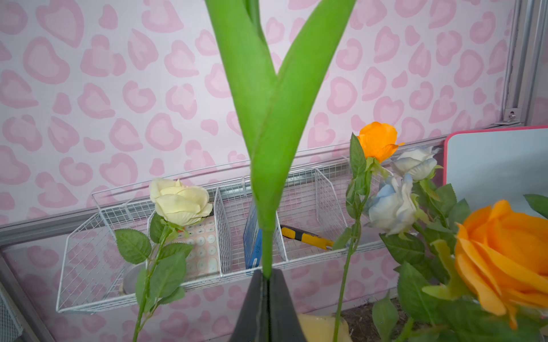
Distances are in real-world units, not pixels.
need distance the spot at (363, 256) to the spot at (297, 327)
I'd say 52.5 cm.

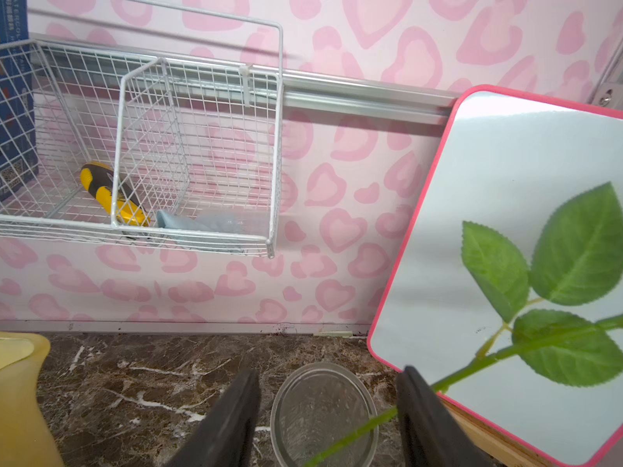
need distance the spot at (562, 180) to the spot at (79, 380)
I'd say 65.1 cm.

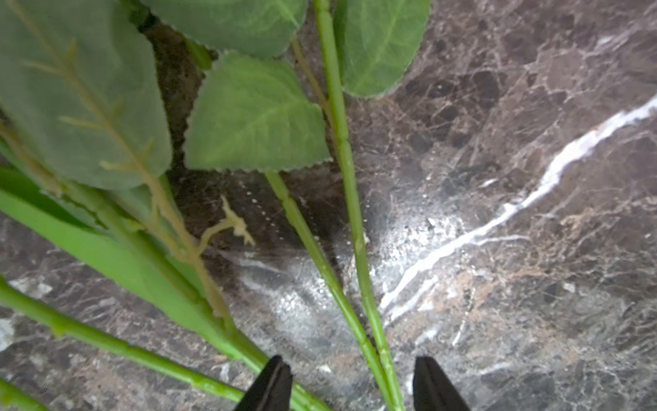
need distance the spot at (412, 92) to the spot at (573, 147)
I'd say 7.1 cm.

